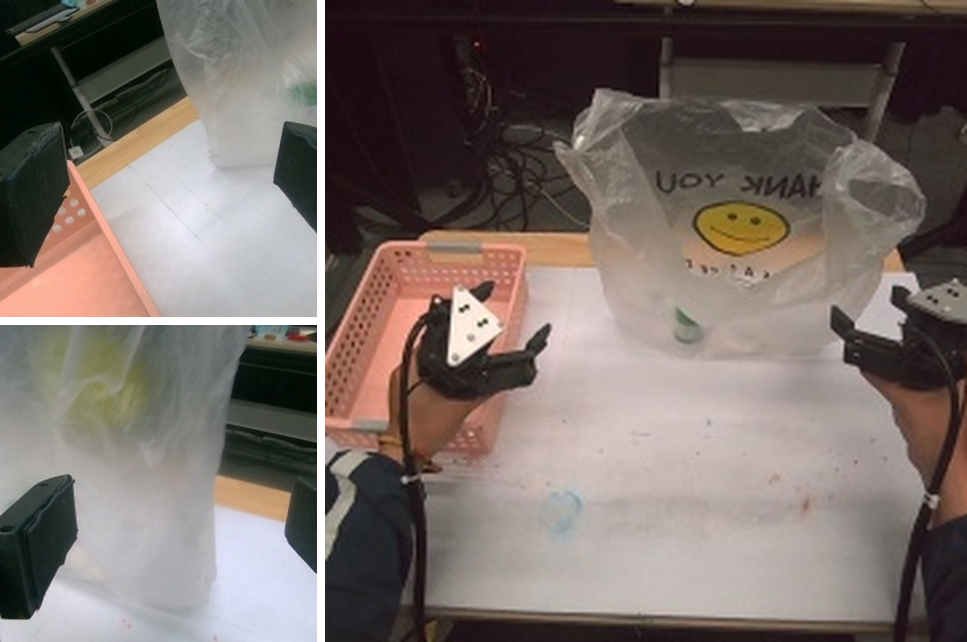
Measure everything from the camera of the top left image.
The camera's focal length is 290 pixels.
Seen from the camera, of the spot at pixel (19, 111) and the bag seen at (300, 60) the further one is the spot at pixel (19, 111).
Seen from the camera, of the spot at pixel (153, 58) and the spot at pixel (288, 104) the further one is the spot at pixel (153, 58).
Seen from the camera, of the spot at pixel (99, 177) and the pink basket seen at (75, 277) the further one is the spot at pixel (99, 177).
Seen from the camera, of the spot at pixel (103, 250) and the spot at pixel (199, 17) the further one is the spot at pixel (103, 250).
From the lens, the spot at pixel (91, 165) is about 17 inches away.
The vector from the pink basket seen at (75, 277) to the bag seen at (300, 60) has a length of 11 inches.
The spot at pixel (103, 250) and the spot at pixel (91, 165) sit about 7 inches from each other.
